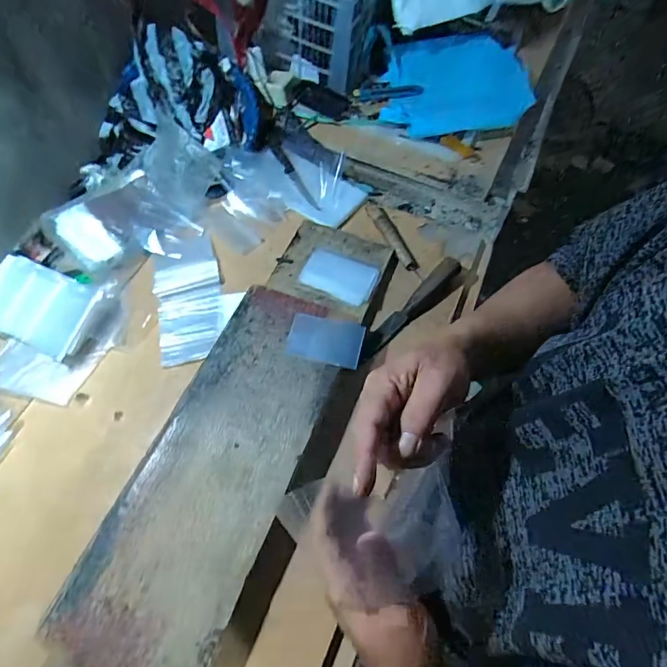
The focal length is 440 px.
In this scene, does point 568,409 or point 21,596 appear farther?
point 21,596

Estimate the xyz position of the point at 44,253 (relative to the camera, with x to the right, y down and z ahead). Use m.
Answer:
(-0.488, -0.135, 0.748)

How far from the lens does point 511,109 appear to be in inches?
40.16

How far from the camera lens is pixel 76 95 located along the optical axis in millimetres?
712

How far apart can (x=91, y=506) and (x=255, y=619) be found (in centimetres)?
27.4

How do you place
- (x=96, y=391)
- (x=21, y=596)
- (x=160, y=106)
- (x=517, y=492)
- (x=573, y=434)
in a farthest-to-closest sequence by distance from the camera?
(x=160, y=106) → (x=96, y=391) → (x=21, y=596) → (x=517, y=492) → (x=573, y=434)

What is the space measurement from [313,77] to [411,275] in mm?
435

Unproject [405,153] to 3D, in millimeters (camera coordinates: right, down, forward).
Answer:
(133, -333, 821)

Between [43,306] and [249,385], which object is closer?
[249,385]

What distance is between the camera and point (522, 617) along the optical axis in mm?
284

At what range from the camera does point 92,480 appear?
60.1 cm

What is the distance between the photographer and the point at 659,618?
0.657ft

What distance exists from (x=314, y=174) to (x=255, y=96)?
182 millimetres

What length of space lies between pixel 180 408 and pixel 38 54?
0.56m

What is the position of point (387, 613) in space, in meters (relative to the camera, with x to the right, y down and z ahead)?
(0.035, 0.181, 0.286)

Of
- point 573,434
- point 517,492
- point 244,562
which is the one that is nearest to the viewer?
point 573,434

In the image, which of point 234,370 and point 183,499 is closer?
point 183,499

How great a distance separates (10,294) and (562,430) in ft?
2.56

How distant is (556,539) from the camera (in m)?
0.29

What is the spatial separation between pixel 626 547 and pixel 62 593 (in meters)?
0.53

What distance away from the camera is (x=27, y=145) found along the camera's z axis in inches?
26.99

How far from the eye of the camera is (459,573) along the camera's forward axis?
1.172ft

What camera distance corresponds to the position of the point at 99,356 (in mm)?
662
